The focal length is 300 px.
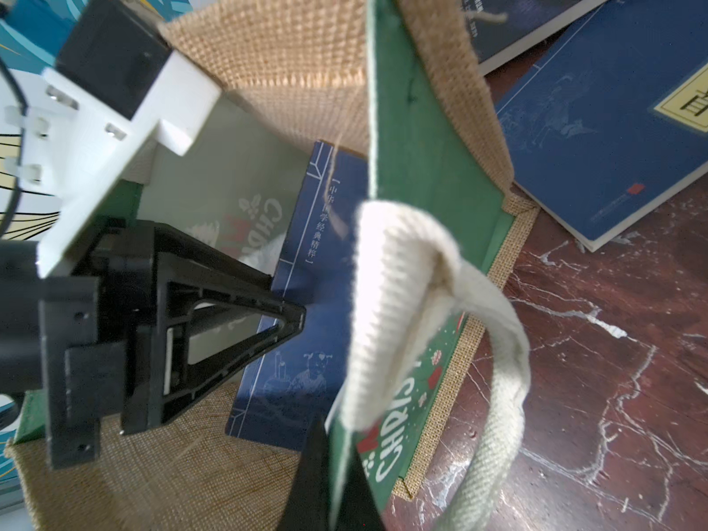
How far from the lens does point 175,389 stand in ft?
0.400

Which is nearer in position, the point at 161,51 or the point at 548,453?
the point at 161,51

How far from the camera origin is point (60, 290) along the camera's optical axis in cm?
8.7

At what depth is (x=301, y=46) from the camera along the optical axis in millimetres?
82

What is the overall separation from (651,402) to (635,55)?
0.211 m

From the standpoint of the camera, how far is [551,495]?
8.78 inches

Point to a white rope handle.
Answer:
(393,284)

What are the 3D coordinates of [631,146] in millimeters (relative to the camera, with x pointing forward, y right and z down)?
(210, 178, -72)

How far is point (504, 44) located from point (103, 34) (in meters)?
0.278

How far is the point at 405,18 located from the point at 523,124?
0.228 metres

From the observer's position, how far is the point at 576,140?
226 millimetres

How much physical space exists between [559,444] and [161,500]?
25.8 cm

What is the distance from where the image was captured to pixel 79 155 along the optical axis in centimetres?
10.2

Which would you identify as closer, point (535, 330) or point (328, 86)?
point (328, 86)

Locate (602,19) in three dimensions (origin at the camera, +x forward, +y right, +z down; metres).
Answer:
(0.229, 0.177, -0.165)

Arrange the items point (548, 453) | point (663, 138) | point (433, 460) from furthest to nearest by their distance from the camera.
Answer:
point (433, 460) > point (548, 453) > point (663, 138)

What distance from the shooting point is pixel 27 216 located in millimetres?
312

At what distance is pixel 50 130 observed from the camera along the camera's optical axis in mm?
101
